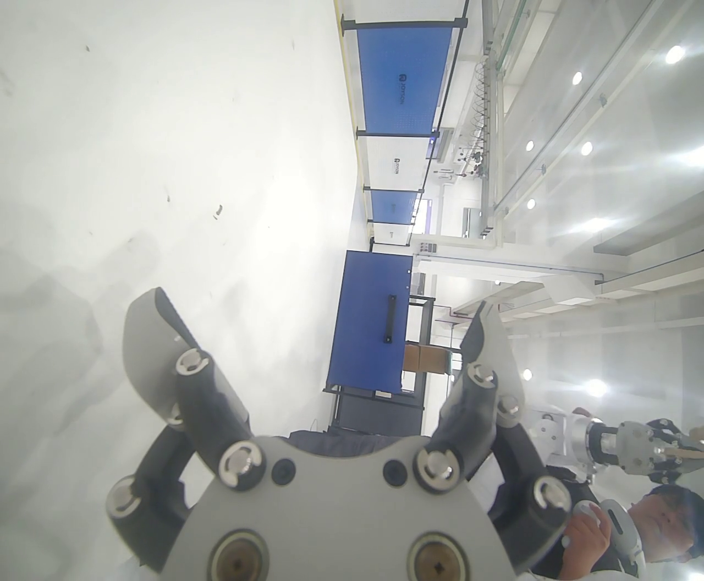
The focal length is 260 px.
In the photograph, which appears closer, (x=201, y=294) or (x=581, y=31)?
(x=201, y=294)

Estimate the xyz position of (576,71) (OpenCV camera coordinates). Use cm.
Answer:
(367.7, -342.7, 370.0)

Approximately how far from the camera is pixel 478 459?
0.205 ft

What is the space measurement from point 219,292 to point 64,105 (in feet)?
0.42

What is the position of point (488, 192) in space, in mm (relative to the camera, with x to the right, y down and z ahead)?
(3299, -2196, 5846)

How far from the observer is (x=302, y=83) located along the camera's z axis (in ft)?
0.95

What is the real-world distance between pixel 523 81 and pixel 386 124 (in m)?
3.92

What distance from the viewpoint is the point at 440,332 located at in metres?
7.11

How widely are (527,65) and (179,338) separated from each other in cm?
723.6

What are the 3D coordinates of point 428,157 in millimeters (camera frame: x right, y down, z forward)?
(1299, -1991, 3893)

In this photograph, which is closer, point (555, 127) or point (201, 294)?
point (201, 294)

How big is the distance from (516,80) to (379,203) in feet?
12.30

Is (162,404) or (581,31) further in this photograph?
(581,31)

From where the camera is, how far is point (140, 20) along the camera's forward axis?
10.2 cm

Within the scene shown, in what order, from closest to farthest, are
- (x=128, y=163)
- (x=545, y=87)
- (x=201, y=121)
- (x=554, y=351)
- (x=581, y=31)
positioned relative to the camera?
(x=128, y=163), (x=201, y=121), (x=581, y=31), (x=545, y=87), (x=554, y=351)

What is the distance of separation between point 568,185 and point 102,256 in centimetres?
641.4

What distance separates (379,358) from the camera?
2.408 feet

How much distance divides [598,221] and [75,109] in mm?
6105

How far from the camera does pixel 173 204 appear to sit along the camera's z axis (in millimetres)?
140

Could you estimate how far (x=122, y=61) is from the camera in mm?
100

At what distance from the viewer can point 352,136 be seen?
0.61 meters

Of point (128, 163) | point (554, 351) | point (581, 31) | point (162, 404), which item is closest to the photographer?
point (162, 404)

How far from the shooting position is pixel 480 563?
1.76 inches
